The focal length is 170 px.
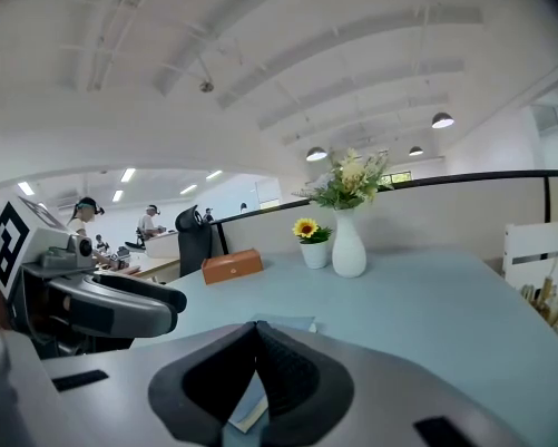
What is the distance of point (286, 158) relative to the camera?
559.2cm

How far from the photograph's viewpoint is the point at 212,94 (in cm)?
293.1

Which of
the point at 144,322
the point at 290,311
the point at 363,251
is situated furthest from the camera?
the point at 363,251

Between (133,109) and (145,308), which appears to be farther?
(133,109)

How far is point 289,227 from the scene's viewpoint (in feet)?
2.857

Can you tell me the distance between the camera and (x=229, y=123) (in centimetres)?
360.4

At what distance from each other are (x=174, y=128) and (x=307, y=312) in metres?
3.502

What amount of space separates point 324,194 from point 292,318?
1.116 ft

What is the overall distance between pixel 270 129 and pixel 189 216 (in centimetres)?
424.0

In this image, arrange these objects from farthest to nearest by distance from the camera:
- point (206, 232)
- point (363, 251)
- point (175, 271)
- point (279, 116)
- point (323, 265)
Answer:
point (279, 116) > point (175, 271) > point (206, 232) > point (323, 265) > point (363, 251)

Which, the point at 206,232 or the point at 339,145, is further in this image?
the point at 339,145

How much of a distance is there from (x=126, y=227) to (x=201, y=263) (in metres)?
4.594

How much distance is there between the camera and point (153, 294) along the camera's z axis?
0.133m

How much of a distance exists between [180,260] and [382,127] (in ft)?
20.439

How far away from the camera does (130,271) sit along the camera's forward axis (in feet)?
3.392

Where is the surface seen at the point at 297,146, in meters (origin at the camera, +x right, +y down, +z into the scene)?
(0.636, -2.473, 5.259)

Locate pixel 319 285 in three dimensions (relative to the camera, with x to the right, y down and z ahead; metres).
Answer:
(0.117, 0.176, 0.459)

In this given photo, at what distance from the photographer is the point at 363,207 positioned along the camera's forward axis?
683 mm

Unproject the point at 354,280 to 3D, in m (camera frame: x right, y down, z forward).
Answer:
(0.219, 0.158, 0.450)

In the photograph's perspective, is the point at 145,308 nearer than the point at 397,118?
Yes

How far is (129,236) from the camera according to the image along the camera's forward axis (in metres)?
3.632

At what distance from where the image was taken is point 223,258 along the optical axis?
714 mm

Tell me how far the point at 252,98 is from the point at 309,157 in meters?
1.897
